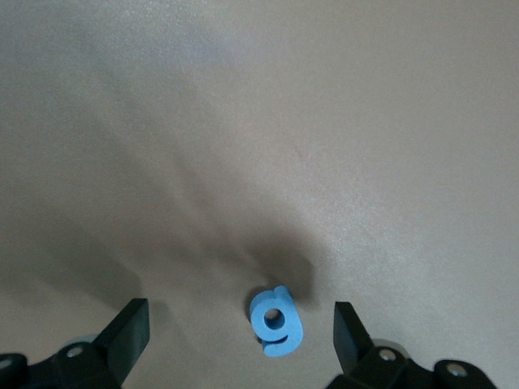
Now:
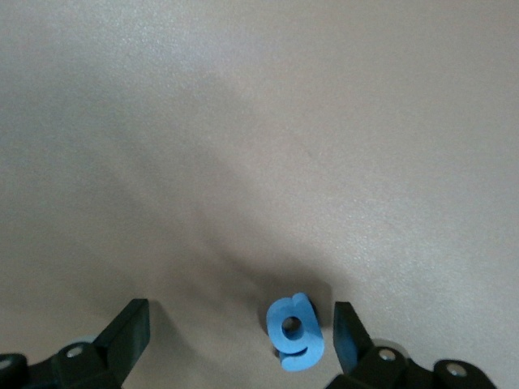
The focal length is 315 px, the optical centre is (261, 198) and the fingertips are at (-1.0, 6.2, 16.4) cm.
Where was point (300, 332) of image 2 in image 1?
[281, 322]
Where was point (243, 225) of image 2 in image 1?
[228, 215]
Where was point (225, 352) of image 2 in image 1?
[210, 336]
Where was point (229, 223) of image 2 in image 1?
[214, 211]
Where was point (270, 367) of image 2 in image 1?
[253, 353]
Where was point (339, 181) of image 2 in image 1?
[323, 183]
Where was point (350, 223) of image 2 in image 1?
[328, 224]
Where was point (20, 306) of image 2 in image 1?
out of view
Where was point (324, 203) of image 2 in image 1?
[307, 203]
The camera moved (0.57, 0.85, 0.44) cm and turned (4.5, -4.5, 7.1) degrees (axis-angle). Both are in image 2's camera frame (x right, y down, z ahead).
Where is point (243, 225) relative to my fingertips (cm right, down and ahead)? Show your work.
Match in image 1: (228, 215)
Lens distortion: small
Corrected for the turn = (228, 215) rotated by (-4.5, 4.5, -7.1) degrees = (257, 242)
Shift in y = 242 - 225 = 17 px
Pixels from centre = 242 - 198 = 44 px
Depth = (focal length · move down - pixels from centre · move ahead) / shift = (315 · 0.85 - 44 · 0.44) / 17 = (267.75 - 19.36) / 17 = 248.39 / 17 = 14.6 cm
Right of the camera = (x - centre x) · depth / focal length = (243 - 261) · 14.6 / 315 = -0.8 cm
Down from the camera = (y - centre y) · depth / focal length = (225 - 198) · 14.6 / 315 = 1.3 cm
From the fingertips = (right, down, depth) - fingertips = (-0.8, 1.3, 14.6) - (-1.0, 6.2, 16.4) = (0.2, -4.9, -1.8) cm
Between the fingers? no
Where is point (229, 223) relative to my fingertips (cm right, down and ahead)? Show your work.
Match in image 1: (214, 211)
Lens distortion: small
Corrected for the turn = (214, 211) rotated by (-4.5, 4.5, -7.1) degrees = (242, 240)
Shift in y = 240 - 223 = 17 px
Pixels from centre = 240 - 198 = 42 px
Depth = (focal length · move down - pixels from centre · move ahead) / shift = (315 · 0.85 - 42 · 0.44) / 17 = (267.75 - 18.48) / 17 = 249.27 / 17 = 14.7 cm
Right of the camera = (x - centre x) · depth / focal length = (229 - 261) · 14.7 / 315 = -1.5 cm
Down from the camera = (y - centre y) · depth / focal length = (223 - 198) · 14.7 / 315 = 1.2 cm
From the fingertips = (right, down, depth) - fingertips = (-1.5, 1.2, 14.7) - (-1.0, 6.2, 16.4) = (-0.5, -5.0, -1.7) cm
Between the fingers? no
